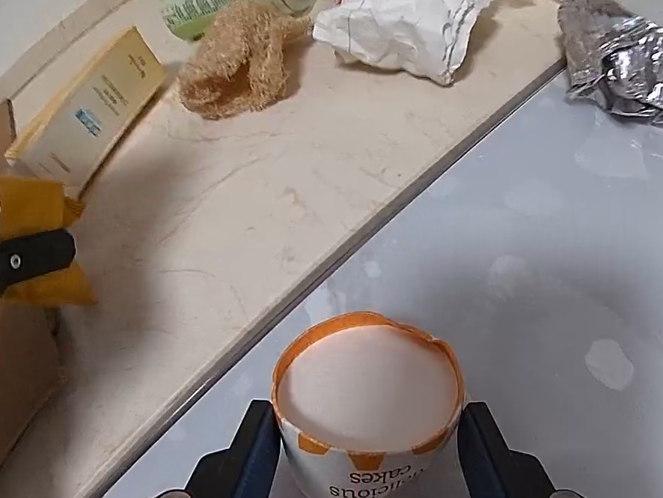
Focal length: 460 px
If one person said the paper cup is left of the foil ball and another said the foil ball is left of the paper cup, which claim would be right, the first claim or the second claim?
the first claim

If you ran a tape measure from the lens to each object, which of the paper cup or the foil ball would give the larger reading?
the foil ball

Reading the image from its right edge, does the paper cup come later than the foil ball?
yes

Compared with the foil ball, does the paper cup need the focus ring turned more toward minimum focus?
yes

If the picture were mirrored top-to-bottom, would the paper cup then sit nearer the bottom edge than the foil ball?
no

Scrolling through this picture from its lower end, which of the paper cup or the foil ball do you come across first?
the paper cup

